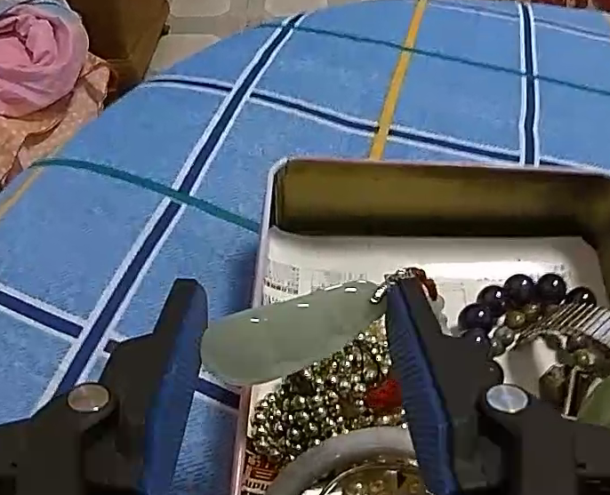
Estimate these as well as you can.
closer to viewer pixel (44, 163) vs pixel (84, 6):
Pixel (44, 163)
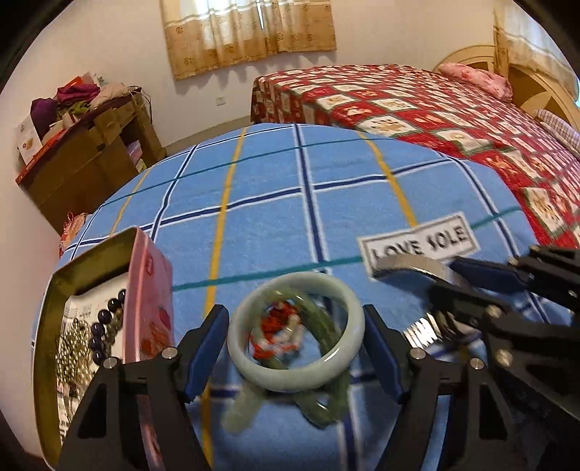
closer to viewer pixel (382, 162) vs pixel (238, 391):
Pixel (238, 391)
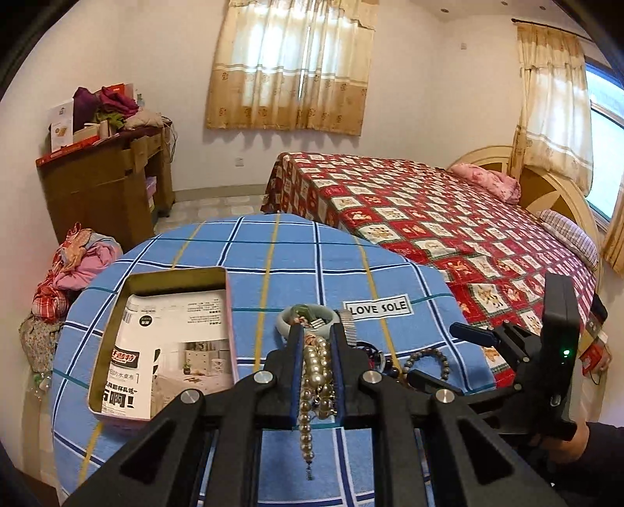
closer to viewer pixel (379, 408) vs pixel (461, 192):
Pixel (379, 408)
